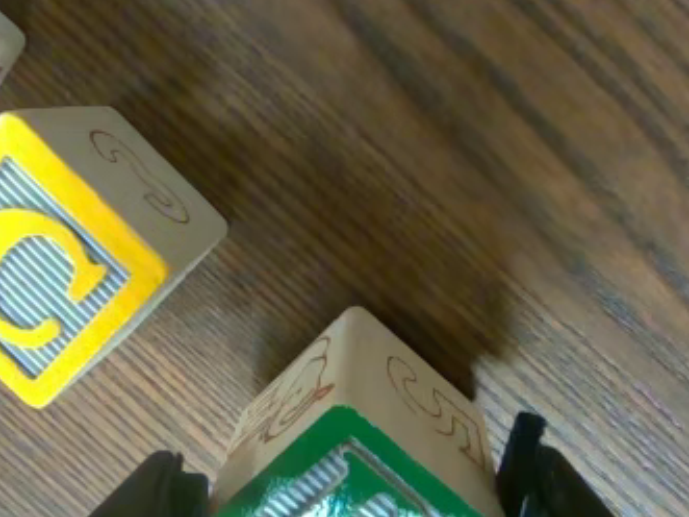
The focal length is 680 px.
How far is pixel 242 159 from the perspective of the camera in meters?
0.111

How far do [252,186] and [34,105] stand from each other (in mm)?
40

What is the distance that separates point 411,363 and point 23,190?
0.197 ft

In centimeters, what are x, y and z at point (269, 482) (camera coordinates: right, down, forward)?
(-0.9, 2.8, 8.3)

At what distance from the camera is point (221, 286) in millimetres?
116

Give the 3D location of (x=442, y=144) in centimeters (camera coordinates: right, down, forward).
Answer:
(1.5, -1.8, 10.8)

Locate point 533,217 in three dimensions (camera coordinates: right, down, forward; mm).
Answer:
(30, -7, 109)

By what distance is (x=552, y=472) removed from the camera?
0.077m

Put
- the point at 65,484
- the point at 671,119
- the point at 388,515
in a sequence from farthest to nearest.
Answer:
the point at 65,484 → the point at 671,119 → the point at 388,515

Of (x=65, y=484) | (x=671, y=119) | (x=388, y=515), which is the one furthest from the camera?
(x=65, y=484)

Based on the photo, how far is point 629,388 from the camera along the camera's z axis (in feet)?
0.375

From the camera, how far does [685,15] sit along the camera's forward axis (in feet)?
0.330

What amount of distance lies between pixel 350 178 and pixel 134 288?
0.133 ft

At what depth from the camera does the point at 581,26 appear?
10.2 cm

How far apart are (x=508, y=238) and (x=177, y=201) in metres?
0.053

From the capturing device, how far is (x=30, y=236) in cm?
8.6

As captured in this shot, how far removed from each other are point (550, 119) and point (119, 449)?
9.6cm

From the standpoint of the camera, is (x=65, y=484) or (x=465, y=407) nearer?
(x=465, y=407)

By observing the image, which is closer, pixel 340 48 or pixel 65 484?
pixel 340 48

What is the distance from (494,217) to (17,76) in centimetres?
8.3

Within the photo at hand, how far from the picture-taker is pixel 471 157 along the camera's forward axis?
10.8 centimetres

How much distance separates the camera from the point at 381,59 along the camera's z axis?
0.345 feet

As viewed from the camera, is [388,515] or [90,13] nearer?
[388,515]
